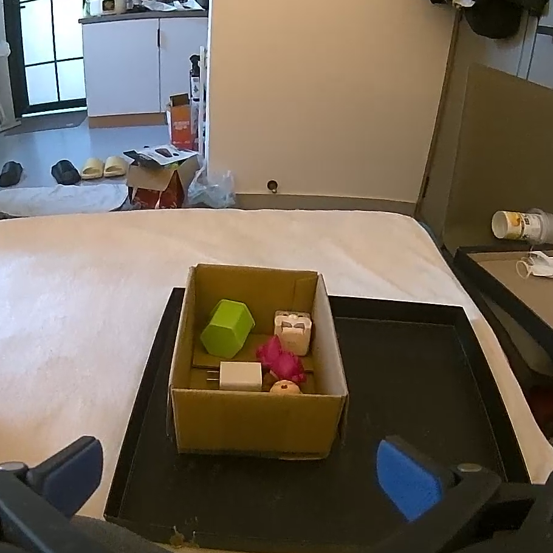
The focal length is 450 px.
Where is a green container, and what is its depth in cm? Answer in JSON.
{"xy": [225, 334], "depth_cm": 48.4}
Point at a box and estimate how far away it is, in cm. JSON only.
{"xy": [303, 425], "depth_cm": 37.3}
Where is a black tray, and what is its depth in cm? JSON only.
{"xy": [418, 372], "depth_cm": 51.7}
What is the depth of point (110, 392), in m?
0.47
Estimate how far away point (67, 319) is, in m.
0.56
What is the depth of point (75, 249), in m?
0.69
